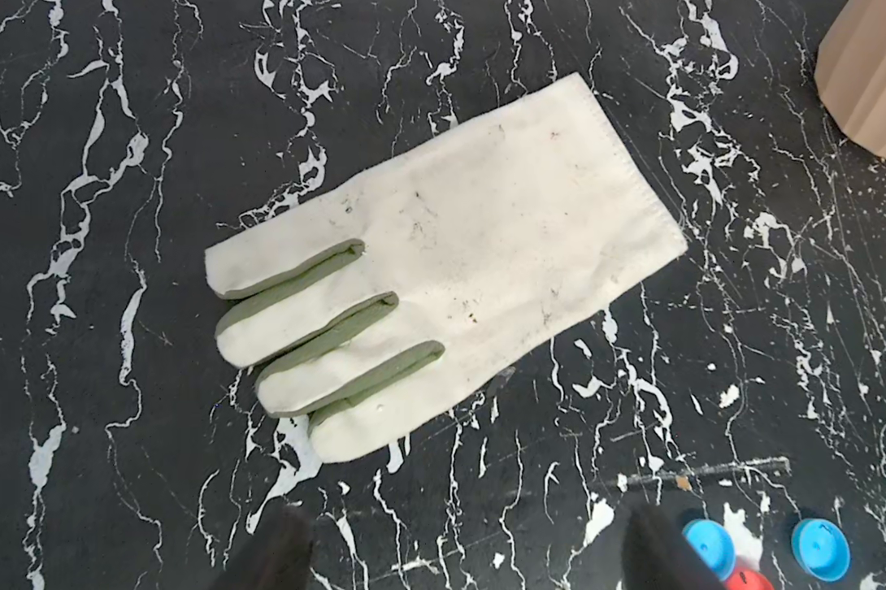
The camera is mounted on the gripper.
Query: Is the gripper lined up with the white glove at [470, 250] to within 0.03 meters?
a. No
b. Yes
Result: a.
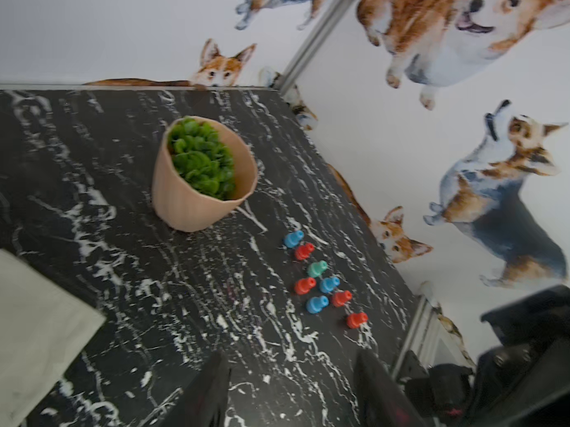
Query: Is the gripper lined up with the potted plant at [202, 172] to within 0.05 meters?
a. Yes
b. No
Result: b.
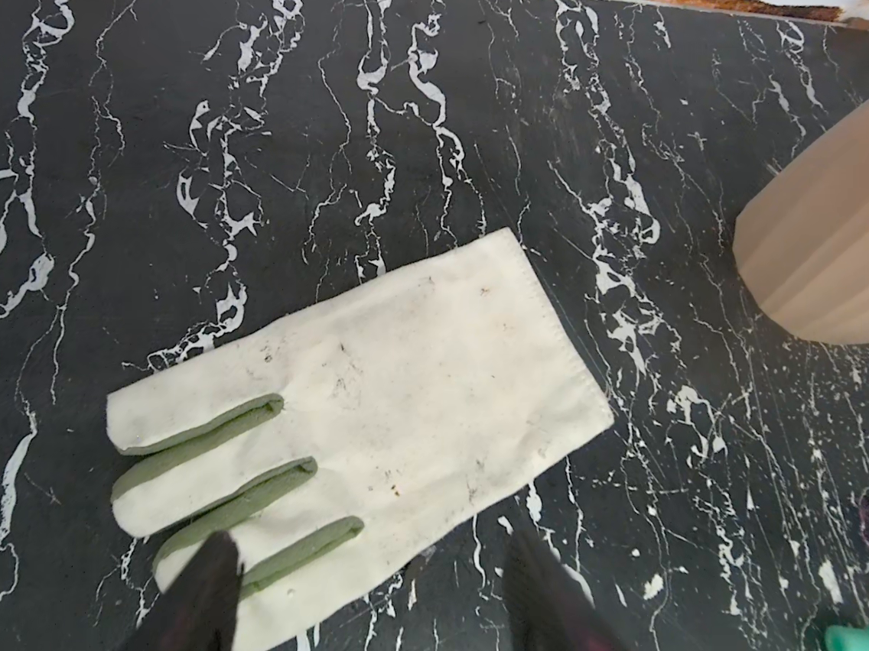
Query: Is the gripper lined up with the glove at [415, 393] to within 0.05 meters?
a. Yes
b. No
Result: b.
